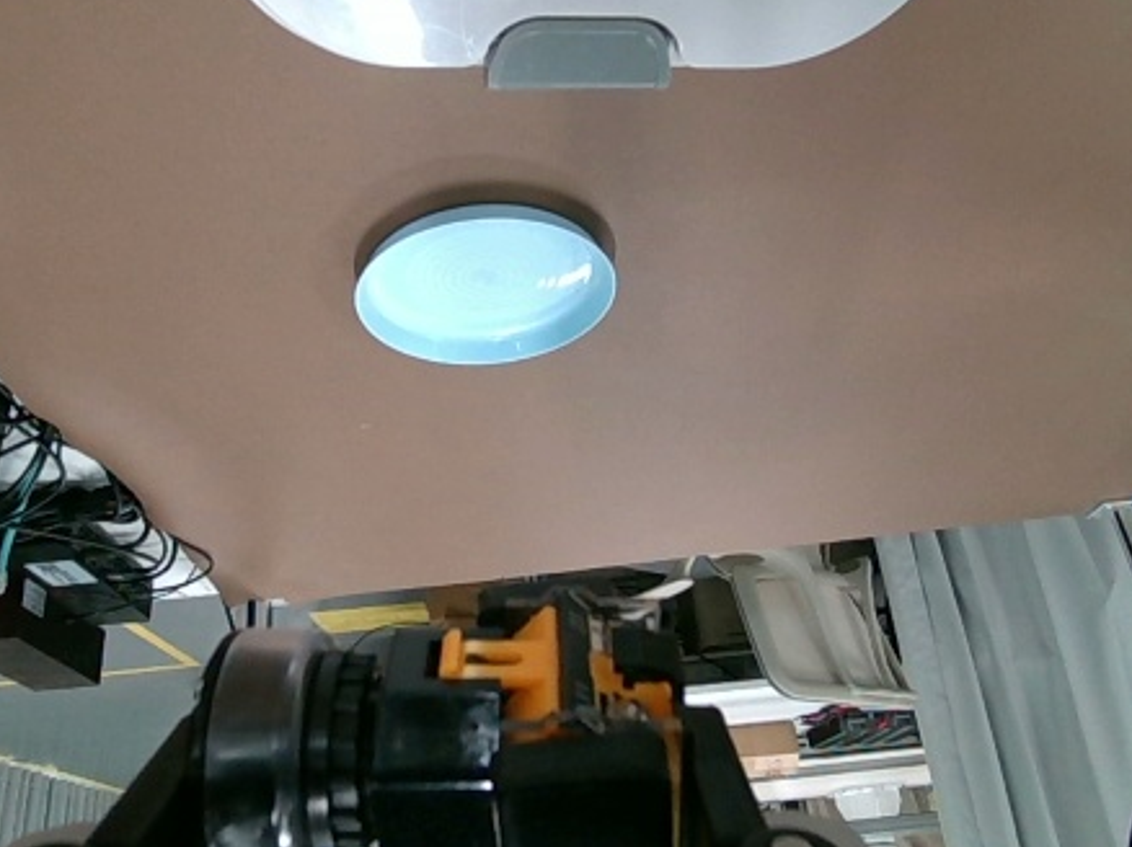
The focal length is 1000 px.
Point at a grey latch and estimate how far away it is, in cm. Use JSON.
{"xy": [575, 52], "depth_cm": 33.9}
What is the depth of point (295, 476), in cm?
97.1
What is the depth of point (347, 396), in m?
0.847
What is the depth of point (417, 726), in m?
0.130
